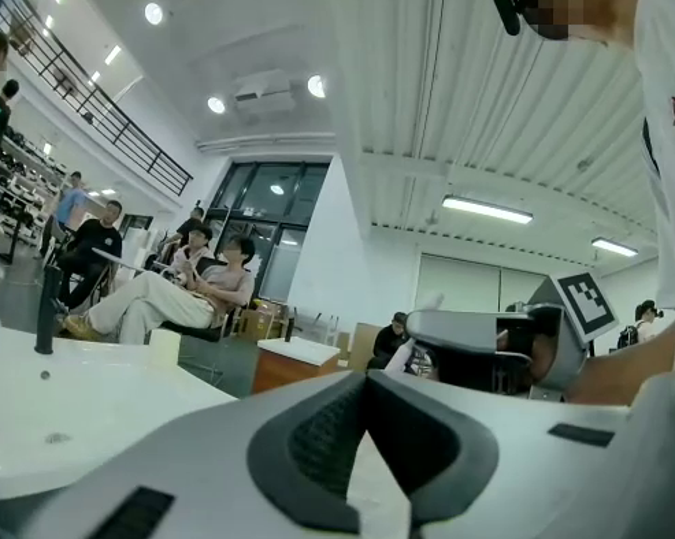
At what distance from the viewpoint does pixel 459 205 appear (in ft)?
6.790

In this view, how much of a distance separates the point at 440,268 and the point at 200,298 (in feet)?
12.179

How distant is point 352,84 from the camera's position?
129.1 cm

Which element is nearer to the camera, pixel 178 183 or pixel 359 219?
pixel 359 219

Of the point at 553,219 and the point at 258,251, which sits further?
the point at 258,251

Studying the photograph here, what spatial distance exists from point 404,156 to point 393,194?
2.576 feet

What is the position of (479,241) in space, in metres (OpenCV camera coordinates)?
(2.702, -0.532, 3.361)

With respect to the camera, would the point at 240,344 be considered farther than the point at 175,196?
No

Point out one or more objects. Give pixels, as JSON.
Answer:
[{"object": "white sink counter", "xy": [11, 396]}, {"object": "cream cup", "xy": [163, 346]}]

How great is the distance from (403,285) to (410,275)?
0.221 metres

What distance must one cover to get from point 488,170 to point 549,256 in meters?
3.145

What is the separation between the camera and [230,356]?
2.152 m

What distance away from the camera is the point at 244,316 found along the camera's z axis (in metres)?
3.289

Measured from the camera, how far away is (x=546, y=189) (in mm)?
1608

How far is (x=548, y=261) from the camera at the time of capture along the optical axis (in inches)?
119.94

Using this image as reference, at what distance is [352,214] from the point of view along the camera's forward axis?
4113 mm

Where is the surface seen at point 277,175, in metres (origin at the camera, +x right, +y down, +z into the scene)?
(-1.699, -2.564, 5.356)

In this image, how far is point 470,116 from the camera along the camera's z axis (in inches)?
51.84
